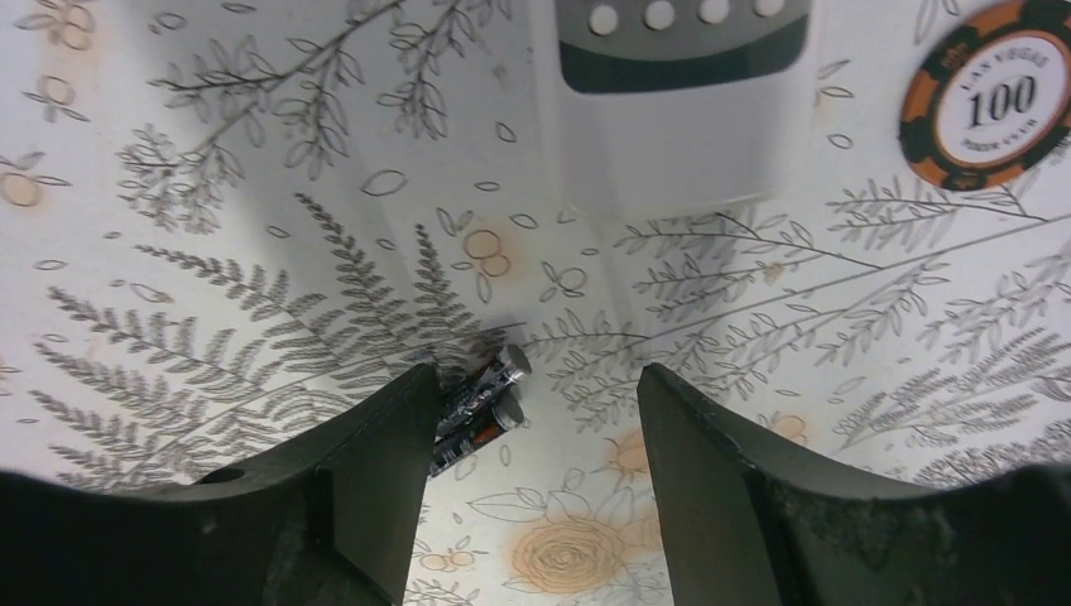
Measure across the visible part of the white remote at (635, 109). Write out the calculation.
Physical size ≈ 5.3 cm
Opposite edges: (539, 109), (812, 109)
Size in the image = 812 - 539 = 273 px
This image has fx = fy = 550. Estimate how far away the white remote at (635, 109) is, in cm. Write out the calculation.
Distance = focal length × physical size / size in the image = 550 × 5.3 / 273 = 10.7 cm
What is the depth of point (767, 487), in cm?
6.6
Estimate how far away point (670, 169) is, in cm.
11.2
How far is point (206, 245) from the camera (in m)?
0.132
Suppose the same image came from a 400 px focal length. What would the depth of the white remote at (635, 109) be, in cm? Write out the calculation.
Distance = focal length × physical size / size in the image = 400 × 5.3 / 273 = 7.8 cm
